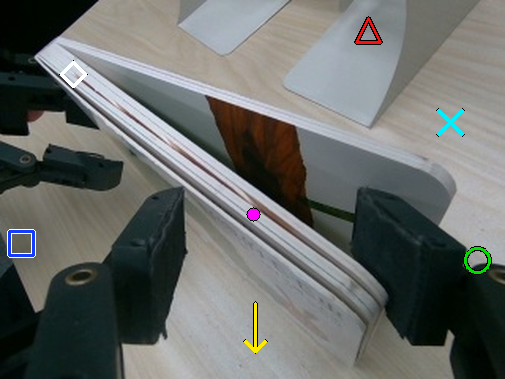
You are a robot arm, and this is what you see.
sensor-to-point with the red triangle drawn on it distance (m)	0.275
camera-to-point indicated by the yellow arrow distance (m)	0.196
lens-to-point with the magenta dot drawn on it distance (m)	0.094
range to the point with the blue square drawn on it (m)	0.288
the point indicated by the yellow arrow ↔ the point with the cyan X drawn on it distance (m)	0.186
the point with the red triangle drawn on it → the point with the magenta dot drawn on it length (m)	0.243
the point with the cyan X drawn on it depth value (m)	0.223
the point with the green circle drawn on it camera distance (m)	0.185
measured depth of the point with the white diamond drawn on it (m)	0.169
